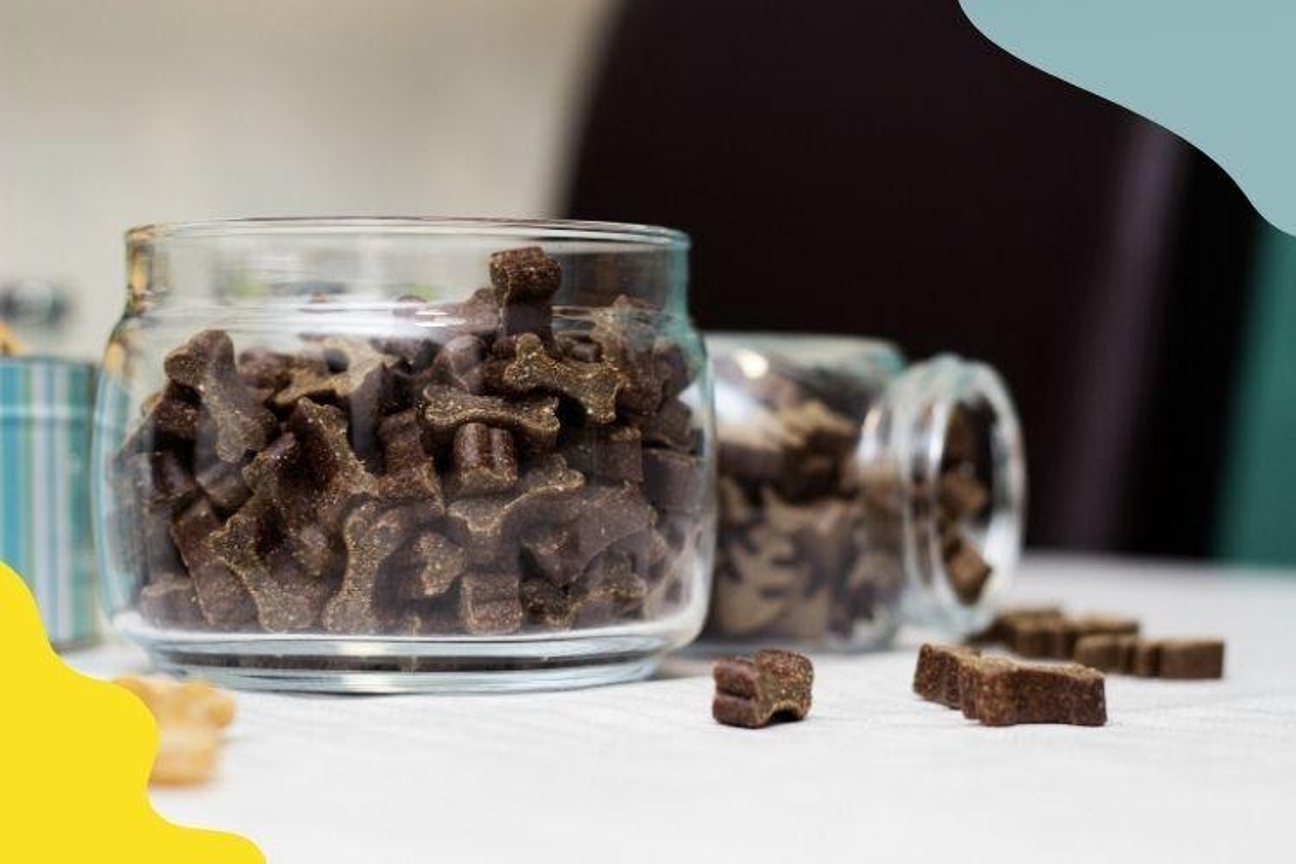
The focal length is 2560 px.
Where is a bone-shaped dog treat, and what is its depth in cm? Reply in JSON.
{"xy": [1010, 688], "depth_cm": 41.2}
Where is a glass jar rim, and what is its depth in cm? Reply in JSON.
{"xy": [412, 227], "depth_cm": 43.6}
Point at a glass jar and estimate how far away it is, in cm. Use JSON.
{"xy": [406, 453], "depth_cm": 41.3}
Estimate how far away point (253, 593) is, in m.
0.420
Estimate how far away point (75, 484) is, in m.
0.490
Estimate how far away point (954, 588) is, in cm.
51.8
